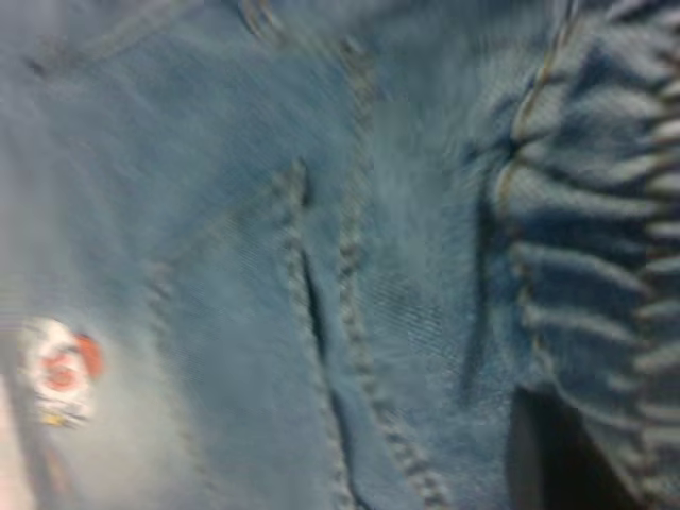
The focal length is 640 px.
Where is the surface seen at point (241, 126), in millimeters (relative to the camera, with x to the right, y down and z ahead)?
(-30, -43, 206)

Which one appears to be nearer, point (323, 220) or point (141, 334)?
point (323, 220)

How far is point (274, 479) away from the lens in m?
0.237

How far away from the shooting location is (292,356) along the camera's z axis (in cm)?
21.6

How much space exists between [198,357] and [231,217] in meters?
0.066

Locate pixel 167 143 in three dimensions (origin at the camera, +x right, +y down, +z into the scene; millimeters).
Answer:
(-61, -43, 237)

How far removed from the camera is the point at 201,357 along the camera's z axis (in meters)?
0.255

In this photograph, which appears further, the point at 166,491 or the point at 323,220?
the point at 166,491

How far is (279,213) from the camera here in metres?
0.206

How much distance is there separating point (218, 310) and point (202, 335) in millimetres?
17

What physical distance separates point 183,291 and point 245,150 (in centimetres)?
7.2

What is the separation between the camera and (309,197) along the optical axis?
0.640ft

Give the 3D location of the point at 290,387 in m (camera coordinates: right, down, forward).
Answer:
(-0.015, 0.043, 0.220)

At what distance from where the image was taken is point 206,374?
0.255 meters

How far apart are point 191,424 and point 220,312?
61 mm

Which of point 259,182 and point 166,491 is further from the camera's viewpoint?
point 166,491

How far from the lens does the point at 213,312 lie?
243mm

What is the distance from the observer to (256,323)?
0.226 metres

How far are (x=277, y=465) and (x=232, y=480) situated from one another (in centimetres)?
3.4

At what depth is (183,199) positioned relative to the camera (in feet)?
0.782

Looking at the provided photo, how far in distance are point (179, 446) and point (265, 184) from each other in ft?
0.452
